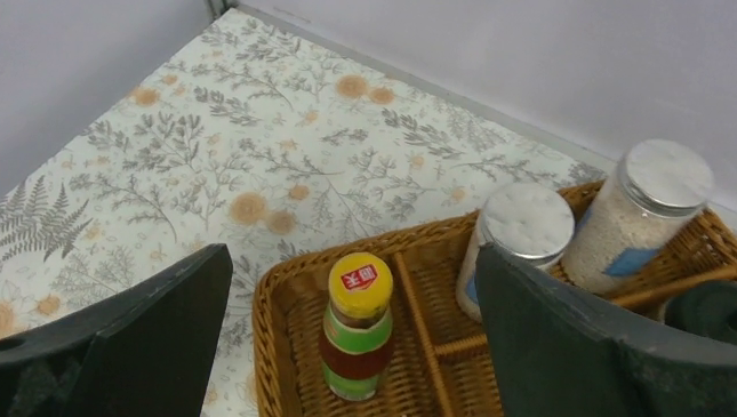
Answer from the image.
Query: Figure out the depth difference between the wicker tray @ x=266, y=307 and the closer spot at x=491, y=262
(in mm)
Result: The wicker tray @ x=266, y=307 sits 260 mm further back.
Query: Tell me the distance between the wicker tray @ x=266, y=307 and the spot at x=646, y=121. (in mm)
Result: I'd say 406 mm.
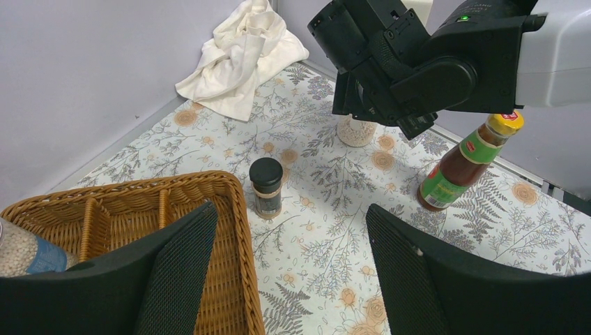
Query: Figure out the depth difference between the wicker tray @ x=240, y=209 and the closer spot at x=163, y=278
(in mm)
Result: The wicker tray @ x=240, y=209 sits 291 mm further back.
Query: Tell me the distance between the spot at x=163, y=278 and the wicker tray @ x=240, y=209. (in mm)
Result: I'd say 293 mm.
